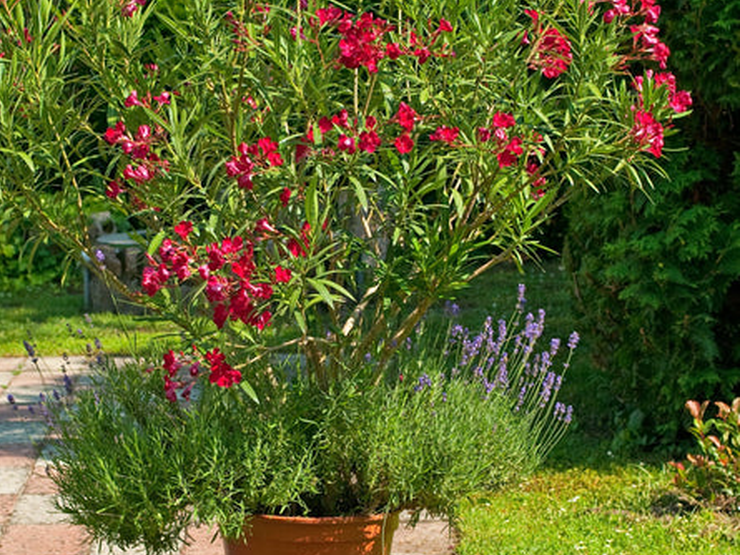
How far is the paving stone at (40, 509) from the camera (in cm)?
1022.2
